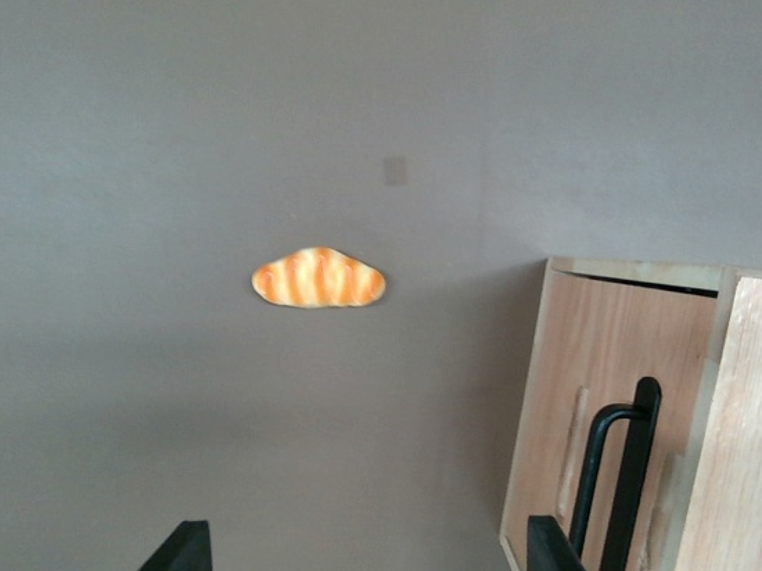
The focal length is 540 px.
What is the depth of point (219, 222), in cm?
57.4
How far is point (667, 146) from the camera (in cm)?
58.4
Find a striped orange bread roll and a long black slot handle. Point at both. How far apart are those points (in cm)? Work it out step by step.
Striped orange bread roll: pixel (316, 276), depth ≈ 54.9 cm
Long black slot handle: pixel (643, 410), depth ≈ 34.7 cm
Difference in the image plane ≈ 26.7 cm
Depth difference = 54.9 - 34.7 = 20.2 cm
Distance = sqrt(difference in the image plane^2 + depth difference^2) = sqrt(26.7^2 + 20.2^2) = 33.5 cm
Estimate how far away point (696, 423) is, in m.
0.292
